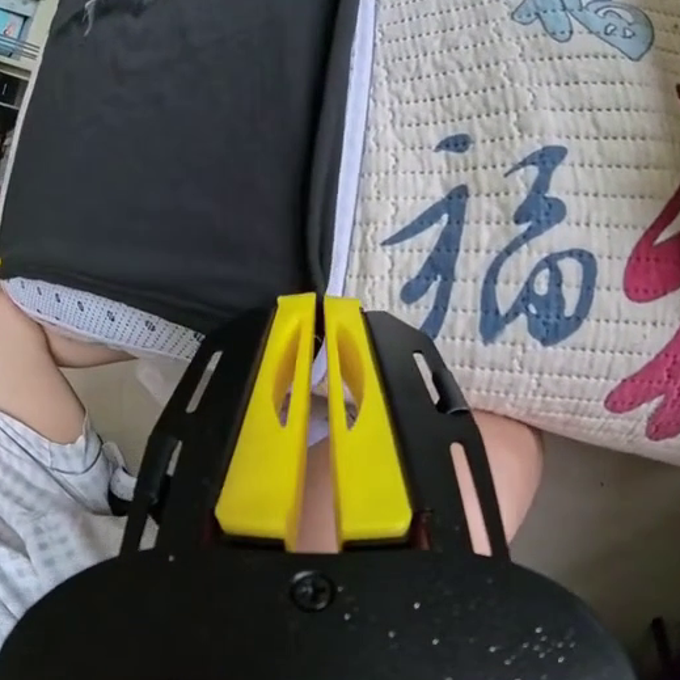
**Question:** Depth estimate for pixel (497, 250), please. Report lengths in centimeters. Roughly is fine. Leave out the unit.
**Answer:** 15

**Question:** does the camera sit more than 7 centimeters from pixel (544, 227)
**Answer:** yep

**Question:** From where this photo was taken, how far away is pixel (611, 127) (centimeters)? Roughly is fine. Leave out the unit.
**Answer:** 11

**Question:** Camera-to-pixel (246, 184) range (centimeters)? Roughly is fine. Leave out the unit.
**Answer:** 18

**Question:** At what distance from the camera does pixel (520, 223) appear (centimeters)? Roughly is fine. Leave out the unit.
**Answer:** 14

